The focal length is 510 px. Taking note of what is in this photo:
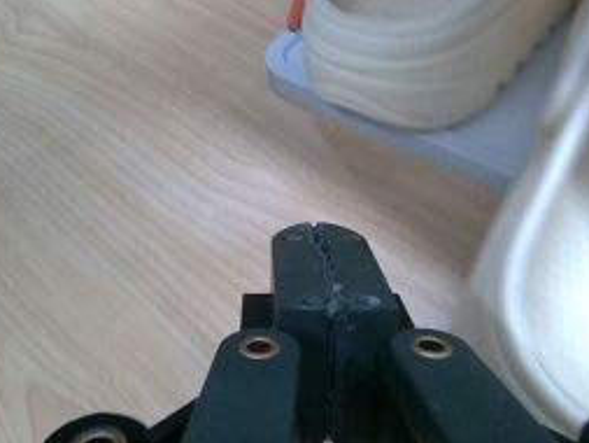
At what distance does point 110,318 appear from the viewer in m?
0.198

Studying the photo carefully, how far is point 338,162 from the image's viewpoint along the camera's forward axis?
0.229 metres

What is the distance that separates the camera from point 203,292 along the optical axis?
199mm

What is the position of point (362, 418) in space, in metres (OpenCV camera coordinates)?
(0.010, 0.030, 0.077)

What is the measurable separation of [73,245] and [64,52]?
154 mm

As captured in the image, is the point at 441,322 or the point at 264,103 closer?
the point at 441,322

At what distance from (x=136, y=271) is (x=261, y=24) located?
0.555 feet

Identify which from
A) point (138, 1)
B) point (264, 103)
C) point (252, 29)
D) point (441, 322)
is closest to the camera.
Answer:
point (441, 322)

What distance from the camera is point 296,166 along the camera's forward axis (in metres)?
0.230

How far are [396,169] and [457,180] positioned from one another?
2.5cm

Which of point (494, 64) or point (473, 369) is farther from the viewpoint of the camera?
point (494, 64)

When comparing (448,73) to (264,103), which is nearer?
(448,73)

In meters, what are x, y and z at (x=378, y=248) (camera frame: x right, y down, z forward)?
(0.033, 0.011, 0.201)

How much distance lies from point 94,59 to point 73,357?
0.627 feet

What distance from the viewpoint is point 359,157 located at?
22.9 cm

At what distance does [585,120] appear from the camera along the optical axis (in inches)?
5.95

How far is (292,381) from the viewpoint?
6.2cm

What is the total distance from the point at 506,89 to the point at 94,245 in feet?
0.636

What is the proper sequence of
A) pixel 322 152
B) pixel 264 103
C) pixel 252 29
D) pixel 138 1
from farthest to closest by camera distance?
pixel 138 1
pixel 252 29
pixel 264 103
pixel 322 152

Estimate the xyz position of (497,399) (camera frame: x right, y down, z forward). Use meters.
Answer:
(0.024, 0.022, 0.061)

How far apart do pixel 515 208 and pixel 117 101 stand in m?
0.220

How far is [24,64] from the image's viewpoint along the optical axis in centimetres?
31.2

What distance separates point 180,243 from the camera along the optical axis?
21.5 centimetres
